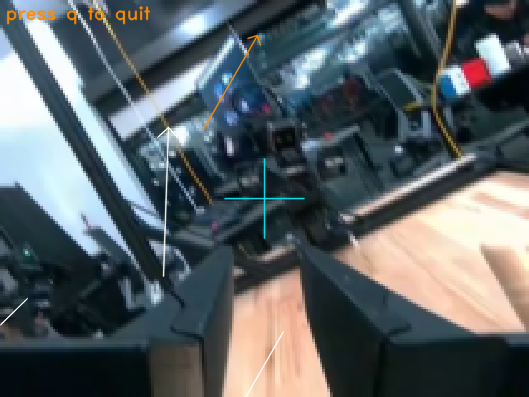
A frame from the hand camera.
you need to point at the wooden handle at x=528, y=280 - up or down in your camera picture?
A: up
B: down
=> B
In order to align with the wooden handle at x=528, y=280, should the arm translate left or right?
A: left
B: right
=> B
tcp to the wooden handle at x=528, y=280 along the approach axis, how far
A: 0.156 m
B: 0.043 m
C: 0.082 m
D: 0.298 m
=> B
